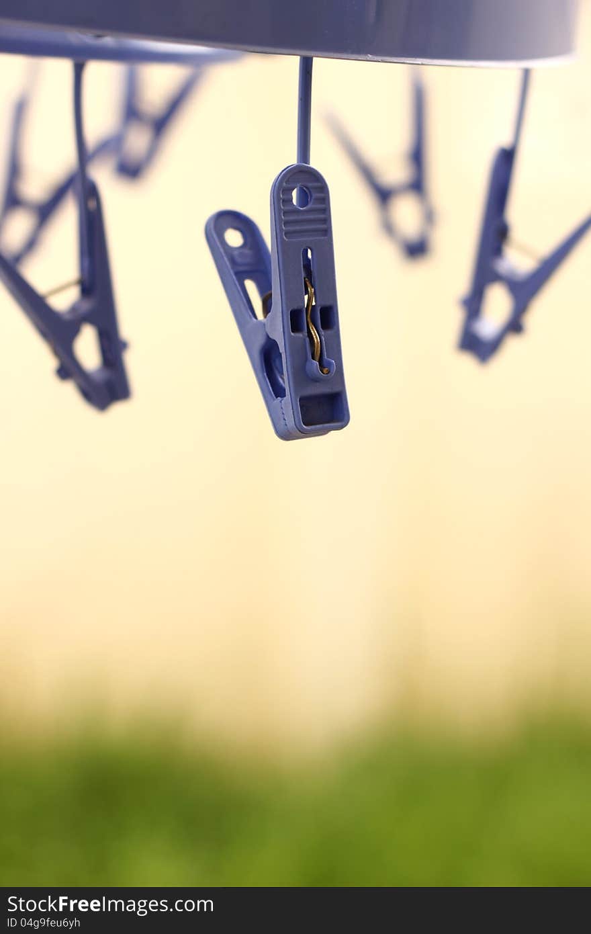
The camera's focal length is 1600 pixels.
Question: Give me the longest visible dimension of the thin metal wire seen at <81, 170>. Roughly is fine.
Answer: 3in

